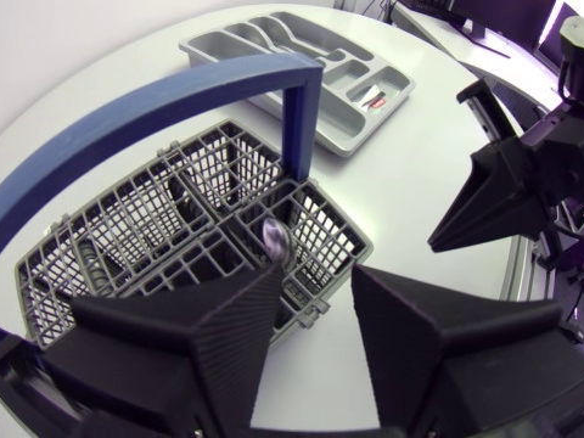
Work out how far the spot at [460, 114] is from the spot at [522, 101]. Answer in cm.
97.8 cm
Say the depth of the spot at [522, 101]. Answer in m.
0.925 m
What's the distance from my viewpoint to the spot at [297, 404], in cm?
21.2 cm
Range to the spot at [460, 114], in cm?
47.4 cm
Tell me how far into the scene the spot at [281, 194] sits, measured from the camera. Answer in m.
0.186 m
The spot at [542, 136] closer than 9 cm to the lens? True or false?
False
